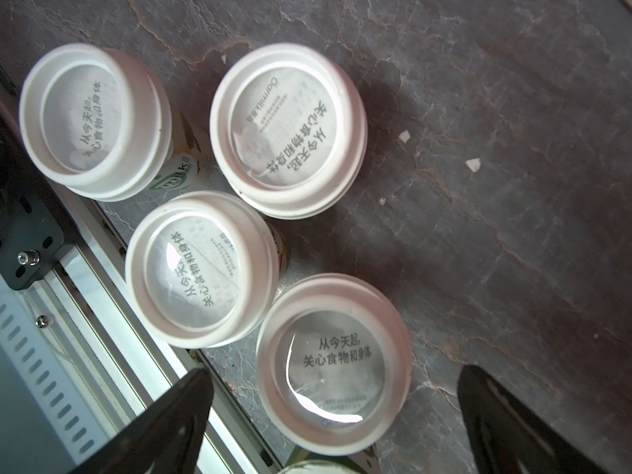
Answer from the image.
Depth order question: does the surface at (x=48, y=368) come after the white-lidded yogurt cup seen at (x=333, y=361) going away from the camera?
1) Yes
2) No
1
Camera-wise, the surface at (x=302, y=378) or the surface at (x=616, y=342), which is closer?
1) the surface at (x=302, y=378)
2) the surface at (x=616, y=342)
1
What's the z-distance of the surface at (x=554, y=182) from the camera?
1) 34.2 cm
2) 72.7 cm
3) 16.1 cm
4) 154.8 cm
3
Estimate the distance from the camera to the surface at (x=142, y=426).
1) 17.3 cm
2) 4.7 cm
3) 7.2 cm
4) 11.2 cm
3
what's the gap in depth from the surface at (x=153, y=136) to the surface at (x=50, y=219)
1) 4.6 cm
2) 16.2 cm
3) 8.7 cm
3
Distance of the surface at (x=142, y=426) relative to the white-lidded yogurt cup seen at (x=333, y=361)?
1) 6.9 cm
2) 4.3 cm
1
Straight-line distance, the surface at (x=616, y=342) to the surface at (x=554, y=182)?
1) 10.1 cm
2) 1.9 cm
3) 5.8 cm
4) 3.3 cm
1
